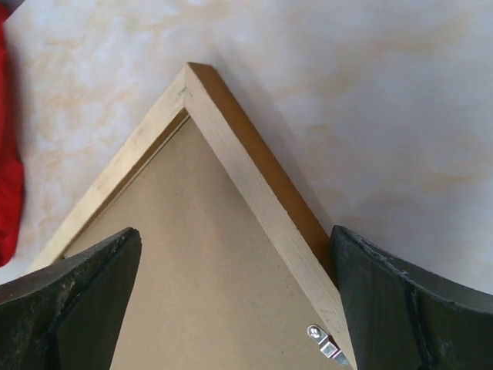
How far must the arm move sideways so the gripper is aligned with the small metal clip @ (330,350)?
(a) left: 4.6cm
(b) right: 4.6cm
b
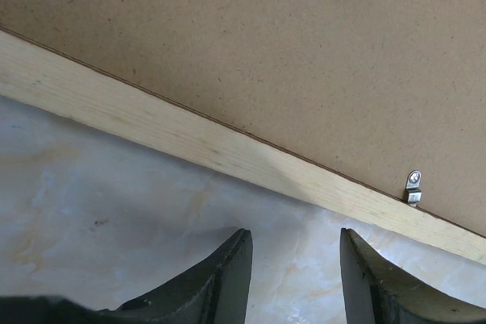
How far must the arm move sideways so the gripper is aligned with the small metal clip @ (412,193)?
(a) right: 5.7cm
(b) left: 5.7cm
a
